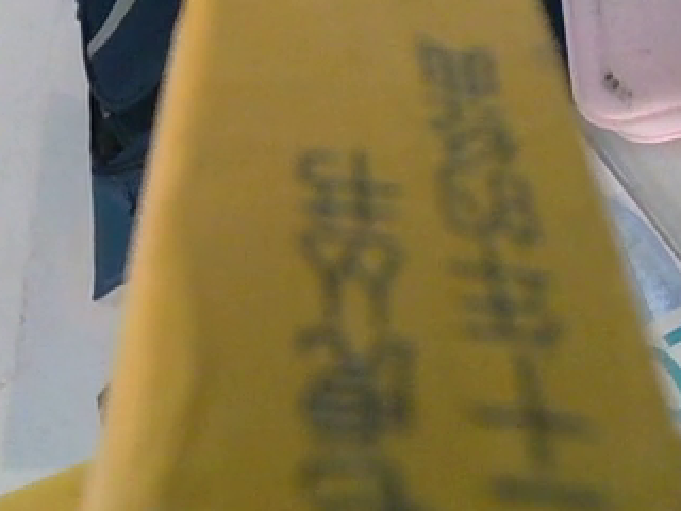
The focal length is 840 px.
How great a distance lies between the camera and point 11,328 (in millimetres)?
620

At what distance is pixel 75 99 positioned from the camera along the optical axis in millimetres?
601

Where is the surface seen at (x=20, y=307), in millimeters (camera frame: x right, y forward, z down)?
(-243, 617, 40)

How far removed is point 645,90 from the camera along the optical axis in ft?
0.90

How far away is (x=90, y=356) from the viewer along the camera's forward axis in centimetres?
53.5

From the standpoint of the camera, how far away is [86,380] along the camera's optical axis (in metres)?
0.54

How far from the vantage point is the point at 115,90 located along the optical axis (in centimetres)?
47.4

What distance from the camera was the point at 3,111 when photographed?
2.274ft

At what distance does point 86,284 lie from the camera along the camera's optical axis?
552 millimetres

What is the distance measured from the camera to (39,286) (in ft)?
1.97

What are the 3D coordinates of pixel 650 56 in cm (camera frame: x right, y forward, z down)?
(9.8, 27.4, -6.4)
